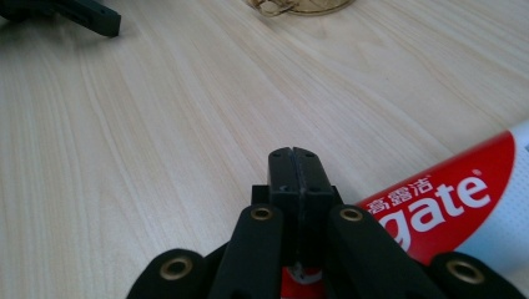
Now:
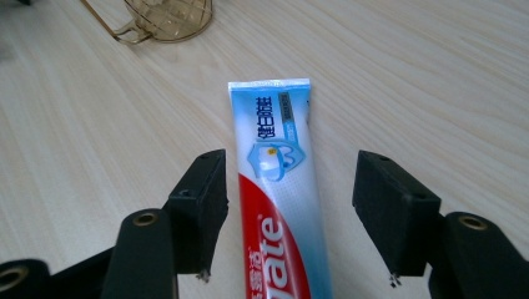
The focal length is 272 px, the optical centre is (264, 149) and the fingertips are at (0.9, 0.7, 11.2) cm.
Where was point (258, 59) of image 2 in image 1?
[441, 34]
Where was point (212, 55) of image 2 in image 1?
[372, 30]
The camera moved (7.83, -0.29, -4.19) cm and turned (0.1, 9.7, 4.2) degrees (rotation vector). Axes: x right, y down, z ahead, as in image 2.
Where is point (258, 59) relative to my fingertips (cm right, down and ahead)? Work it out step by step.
Match in image 1: (441, 34)
Lens distortion: small
Without the rotation = (441, 34) rotated by (-0.1, -9.7, -4.2) degrees = (374, 34)
Shift in x = 374 − 258 = 116 px
Pixels from centre = 374 − 264 = 110 px
Depth = (focal length × move right − pixels from centre × move ahead) / shift = (272 × 7.83 − 110 × (-4.19)) / 116 = (2129.76 − (-460.9)) / 116 = 2590.66 / 116 = 22.3 cm
Right of the camera = (x − centre x) × depth / focal length = (258 − 264) × 22.3 / 272 = -0.5 cm
Down from the camera = (y − centre y) × depth / focal length = (59 − 149) × 22.3 / 272 = -7.4 cm
Offset = (right, down, depth) − fingertips = (-0.5, -7.4, 22.3) − (0.9, 0.7, 11.2) = (-1.4, -8.1, 11.1) cm
Would closing now pinch that exact spot? no
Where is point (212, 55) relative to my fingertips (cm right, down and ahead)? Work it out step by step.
Match in image 1: (372, 30)
Lens distortion: small
Without the rotation = (372, 30) rotated by (-0.1, -9.7, -4.2) degrees = (313, 31)
Shift in x = 313 − 212 = 101 px
Pixels from centre = 313 − 264 = 49 px
Depth = (focal length × move right − pixels from centre × move ahead) / shift = (272 × 7.83 − 49 × (-4.19)) / 101 = (2129.76 − (-205.31)) / 101 = 2335.07 / 101 = 23.1 cm
Right of the camera = (x − centre x) × depth / focal length = (212 − 264) × 23.1 / 272 = -4.4 cm
Down from the camera = (y − centre y) × depth / focal length = (55 − 149) × 23.1 / 272 = -8.0 cm
Offset = (right, down, depth) − fingertips = (-4.4, -8.0, 23.1) − (0.9, 0.7, 11.2) = (-5.3, -8.7, 11.9) cm
Would closing now pinch that exact spot? no
